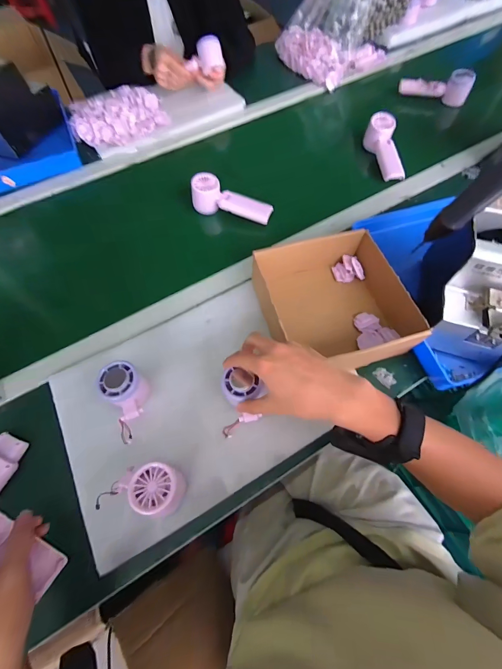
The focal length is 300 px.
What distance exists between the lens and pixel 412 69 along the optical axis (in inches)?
41.62

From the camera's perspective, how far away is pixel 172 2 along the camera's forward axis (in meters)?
0.816

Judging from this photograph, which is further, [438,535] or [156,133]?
[156,133]

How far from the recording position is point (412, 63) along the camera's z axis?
104.2 centimetres

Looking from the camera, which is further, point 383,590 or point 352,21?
point 352,21

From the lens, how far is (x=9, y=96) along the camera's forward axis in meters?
0.654

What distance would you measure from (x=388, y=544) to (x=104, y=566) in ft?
1.186

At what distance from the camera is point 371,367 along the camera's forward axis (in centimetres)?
45.2

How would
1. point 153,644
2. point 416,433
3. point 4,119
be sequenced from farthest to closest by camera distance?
1. point 4,119
2. point 153,644
3. point 416,433

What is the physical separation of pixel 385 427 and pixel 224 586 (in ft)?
1.382

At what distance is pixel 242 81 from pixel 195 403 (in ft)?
3.634

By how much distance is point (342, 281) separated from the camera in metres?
0.520

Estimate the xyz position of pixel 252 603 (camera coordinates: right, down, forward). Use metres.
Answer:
(0.002, 0.377, 0.416)

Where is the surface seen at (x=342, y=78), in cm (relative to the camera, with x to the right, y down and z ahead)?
(25.0, -70.3, 81.7)

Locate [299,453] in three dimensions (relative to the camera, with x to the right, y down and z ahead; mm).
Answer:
(63, 154, 386)

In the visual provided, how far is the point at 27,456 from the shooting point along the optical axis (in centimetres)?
41.1

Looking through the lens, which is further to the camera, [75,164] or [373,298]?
[75,164]

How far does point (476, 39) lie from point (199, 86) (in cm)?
109.5

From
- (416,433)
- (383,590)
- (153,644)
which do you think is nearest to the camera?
(416,433)

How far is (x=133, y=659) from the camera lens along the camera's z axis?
38.4 centimetres

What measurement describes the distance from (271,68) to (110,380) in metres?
1.142

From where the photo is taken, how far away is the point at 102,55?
2.418 feet

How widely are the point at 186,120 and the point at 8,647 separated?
0.954 meters
